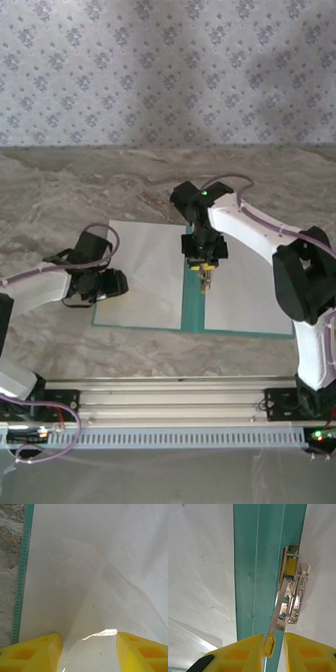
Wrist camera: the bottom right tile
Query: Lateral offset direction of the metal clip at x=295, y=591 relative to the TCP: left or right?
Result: right
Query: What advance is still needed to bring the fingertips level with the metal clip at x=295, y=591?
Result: 5.6 cm
